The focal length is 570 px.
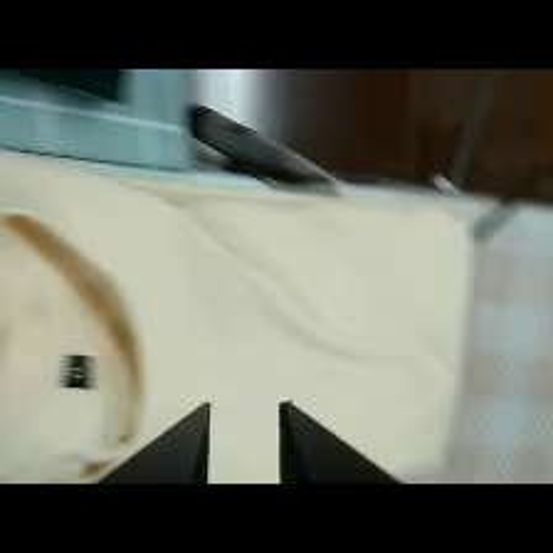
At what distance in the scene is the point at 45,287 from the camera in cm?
35.2

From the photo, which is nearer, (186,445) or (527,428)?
(186,445)

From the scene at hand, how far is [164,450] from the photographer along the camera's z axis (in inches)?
5.92

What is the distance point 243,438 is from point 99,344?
12.7cm

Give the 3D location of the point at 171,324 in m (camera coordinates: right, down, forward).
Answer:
(-0.046, 0.012, 0.381)

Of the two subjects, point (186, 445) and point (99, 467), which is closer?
point (186, 445)

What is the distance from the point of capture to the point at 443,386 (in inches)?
18.07

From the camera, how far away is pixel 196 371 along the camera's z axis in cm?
39.4

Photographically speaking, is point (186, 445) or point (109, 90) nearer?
point (186, 445)

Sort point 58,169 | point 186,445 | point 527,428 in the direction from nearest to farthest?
point 186,445, point 58,169, point 527,428

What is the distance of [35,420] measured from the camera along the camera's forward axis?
0.366 metres

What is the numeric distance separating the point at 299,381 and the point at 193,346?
87 millimetres

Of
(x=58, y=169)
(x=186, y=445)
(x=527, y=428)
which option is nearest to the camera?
(x=186, y=445)

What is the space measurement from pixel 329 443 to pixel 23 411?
0.264 meters

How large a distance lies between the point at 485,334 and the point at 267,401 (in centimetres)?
19.0

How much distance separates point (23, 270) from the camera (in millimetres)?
345

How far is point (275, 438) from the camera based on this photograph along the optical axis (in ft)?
1.392

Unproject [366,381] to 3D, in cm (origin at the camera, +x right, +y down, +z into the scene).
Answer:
(9.8, 5.7, 43.6)

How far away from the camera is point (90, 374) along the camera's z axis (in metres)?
0.372

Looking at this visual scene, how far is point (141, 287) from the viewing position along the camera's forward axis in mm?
370

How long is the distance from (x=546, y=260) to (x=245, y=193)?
261 mm

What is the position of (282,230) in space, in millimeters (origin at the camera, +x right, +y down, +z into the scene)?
(29, -53, 391)

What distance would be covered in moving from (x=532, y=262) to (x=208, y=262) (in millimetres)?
269
